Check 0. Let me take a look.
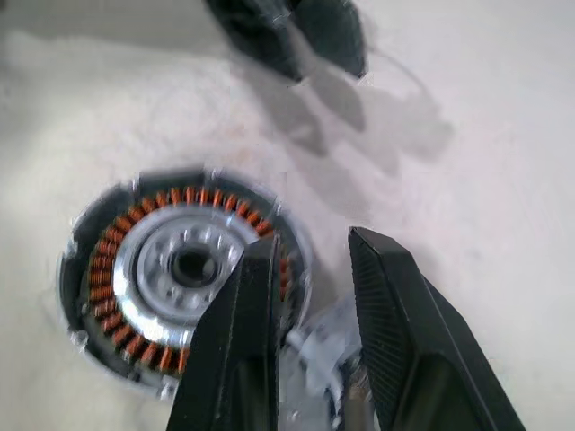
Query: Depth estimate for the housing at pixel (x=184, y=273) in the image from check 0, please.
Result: Roughly 140 mm.
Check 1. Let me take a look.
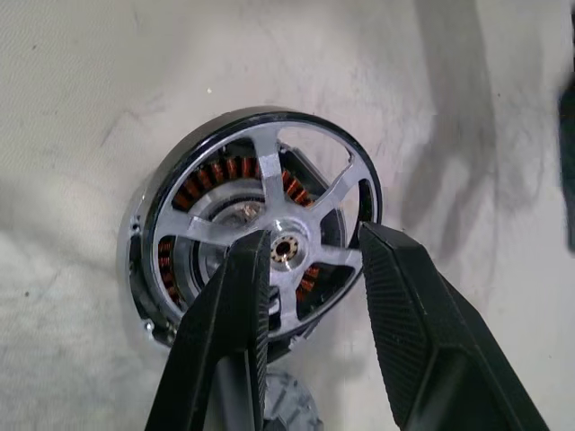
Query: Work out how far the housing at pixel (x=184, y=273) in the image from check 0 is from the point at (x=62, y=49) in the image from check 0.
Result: Roughly 171 mm.
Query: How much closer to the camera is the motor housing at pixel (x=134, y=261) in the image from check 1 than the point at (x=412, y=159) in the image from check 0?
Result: 106 mm.
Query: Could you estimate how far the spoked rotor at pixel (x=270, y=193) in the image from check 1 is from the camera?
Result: Roughly 109 mm.
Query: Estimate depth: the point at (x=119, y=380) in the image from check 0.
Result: Roughly 122 mm.
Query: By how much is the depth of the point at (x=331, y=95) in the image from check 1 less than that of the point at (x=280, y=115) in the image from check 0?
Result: 36 mm.
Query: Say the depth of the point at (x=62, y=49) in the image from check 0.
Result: Roughly 212 mm.
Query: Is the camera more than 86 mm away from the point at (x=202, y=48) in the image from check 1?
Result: Yes.
